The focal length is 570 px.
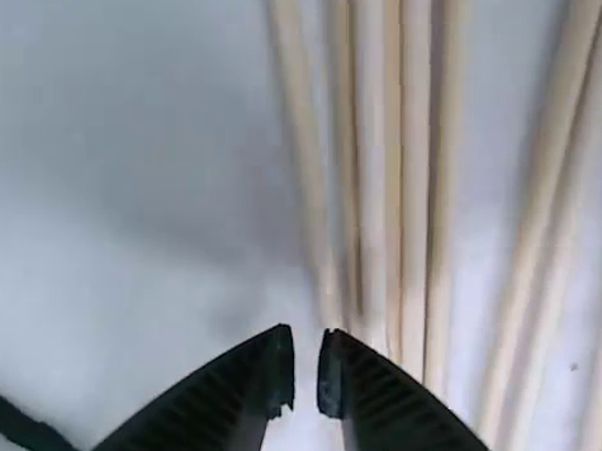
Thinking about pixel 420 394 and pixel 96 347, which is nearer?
pixel 420 394

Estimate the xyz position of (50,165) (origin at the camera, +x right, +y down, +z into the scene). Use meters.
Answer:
(-0.057, -0.014, 0.133)

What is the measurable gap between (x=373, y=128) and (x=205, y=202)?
0.139 feet

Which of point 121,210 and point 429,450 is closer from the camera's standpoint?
point 429,450

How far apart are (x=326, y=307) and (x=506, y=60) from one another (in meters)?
0.071

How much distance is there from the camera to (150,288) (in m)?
0.144

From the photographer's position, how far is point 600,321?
14.2cm

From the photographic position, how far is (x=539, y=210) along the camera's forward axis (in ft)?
0.439

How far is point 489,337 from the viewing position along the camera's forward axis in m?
0.146

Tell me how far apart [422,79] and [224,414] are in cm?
8.0

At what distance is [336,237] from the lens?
0.452ft

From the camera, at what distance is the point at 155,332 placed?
0.148 m

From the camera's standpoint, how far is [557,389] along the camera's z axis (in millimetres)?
151

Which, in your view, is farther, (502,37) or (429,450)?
(502,37)

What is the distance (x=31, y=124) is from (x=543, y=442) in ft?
0.507

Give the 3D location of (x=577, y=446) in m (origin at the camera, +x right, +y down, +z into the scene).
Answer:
(0.077, 0.062, 0.156)

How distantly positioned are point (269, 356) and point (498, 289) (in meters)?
0.062

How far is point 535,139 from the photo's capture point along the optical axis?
12.9cm

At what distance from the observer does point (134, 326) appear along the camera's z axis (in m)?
0.148

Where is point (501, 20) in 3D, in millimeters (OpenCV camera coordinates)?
(42, -43, 121)

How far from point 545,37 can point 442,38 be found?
0.85 inches
